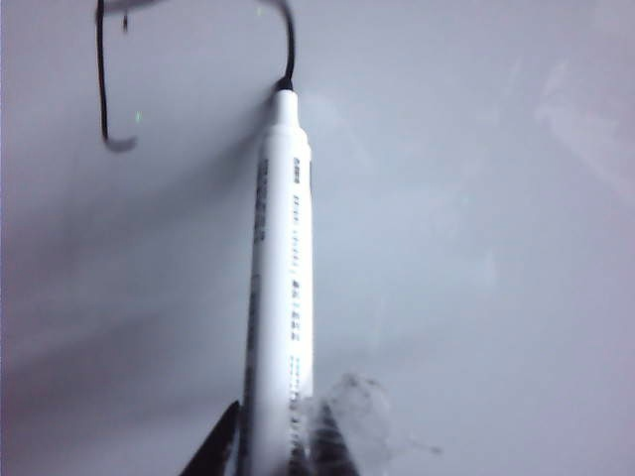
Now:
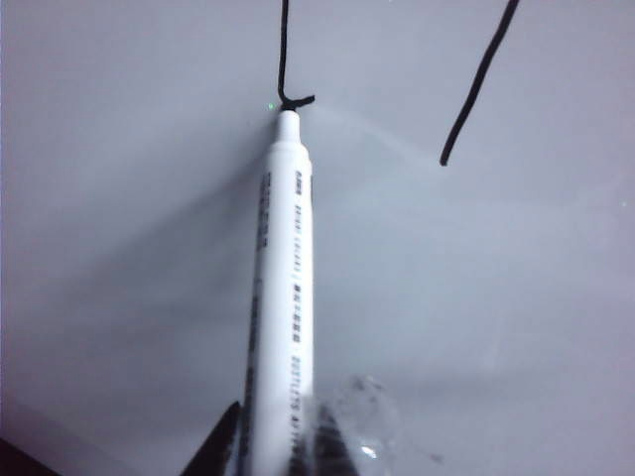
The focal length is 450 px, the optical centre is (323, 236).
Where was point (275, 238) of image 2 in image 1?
moved
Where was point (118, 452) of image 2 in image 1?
out of view
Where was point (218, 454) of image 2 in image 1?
on the gripper
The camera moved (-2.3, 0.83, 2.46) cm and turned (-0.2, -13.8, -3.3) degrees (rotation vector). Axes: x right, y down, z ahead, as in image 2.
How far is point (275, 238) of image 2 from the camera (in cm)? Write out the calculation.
Same point in image 1: it moved, so can't triangulate
Estimated depth ≈ 10.9 cm
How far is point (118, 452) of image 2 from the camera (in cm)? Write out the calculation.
Same point in image 1: out of view, so can't triangulate
Estimated depth ≈ 35.5 cm
